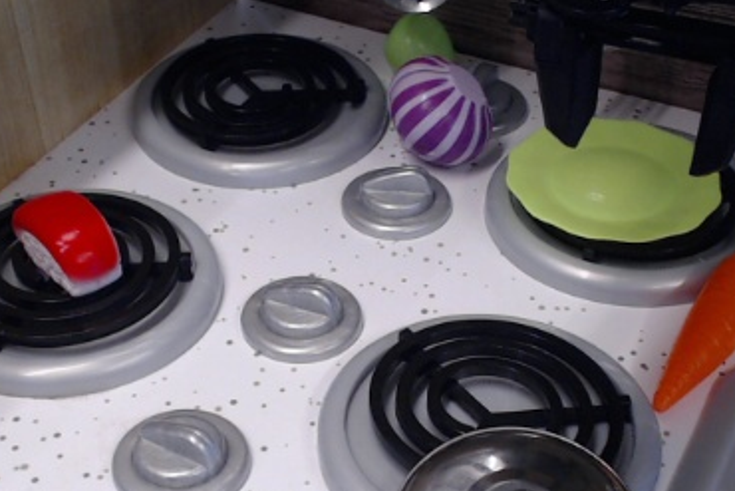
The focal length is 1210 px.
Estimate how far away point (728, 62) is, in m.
0.380
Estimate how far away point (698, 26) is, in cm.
39.2
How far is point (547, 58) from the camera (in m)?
0.408
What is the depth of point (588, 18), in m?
0.401
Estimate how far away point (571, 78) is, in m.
0.409
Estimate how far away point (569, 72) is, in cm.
40.8
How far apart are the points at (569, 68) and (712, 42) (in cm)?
4.7
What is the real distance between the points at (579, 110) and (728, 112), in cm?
5.9
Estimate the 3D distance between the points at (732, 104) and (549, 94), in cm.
6.3
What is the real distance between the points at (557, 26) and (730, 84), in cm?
5.9
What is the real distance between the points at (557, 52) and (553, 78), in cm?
1.0
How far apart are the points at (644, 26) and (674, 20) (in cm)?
1.0
